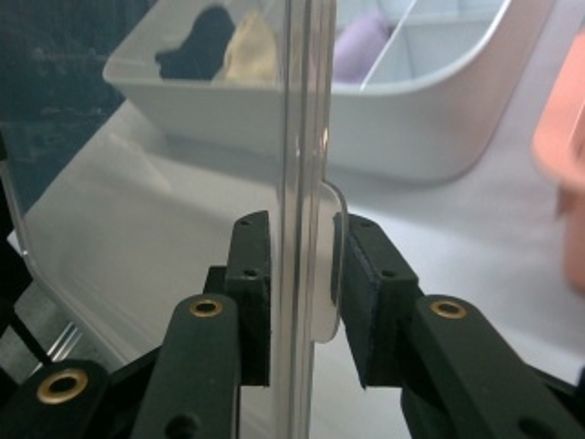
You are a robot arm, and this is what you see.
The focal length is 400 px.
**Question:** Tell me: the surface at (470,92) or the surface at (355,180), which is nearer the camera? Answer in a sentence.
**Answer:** Of the surface at (355,180) and the surface at (470,92), the one nearer the lens is the surface at (470,92).

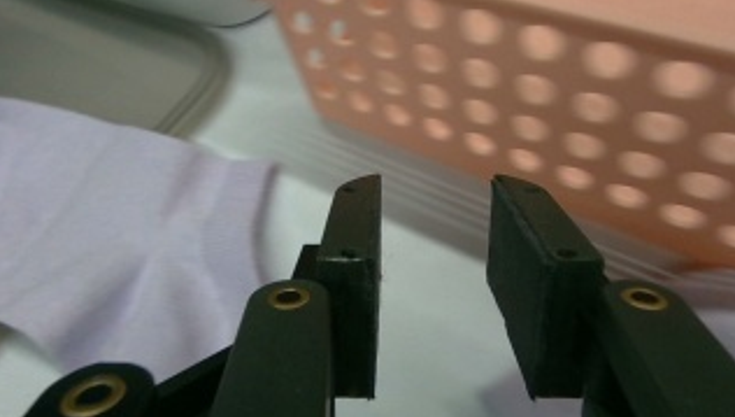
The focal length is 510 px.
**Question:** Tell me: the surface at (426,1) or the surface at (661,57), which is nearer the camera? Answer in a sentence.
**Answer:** Of the surface at (661,57) and the surface at (426,1), the one nearer the lens is the surface at (661,57).

